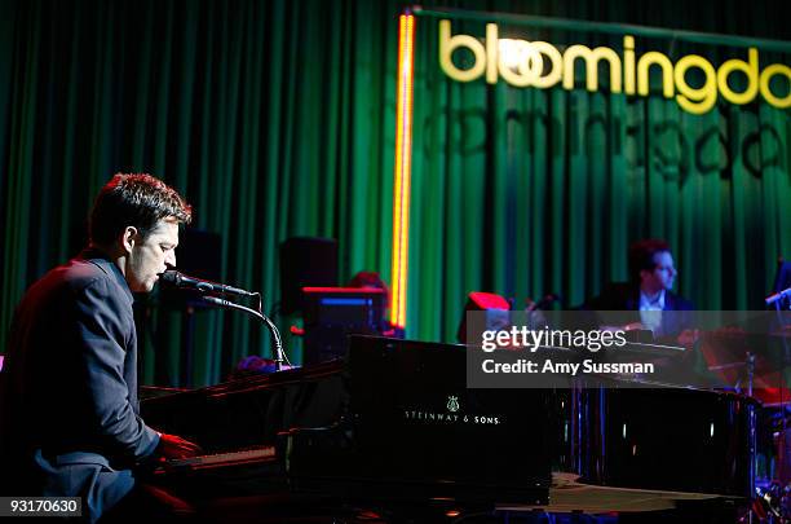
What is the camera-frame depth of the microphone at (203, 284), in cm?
317.8
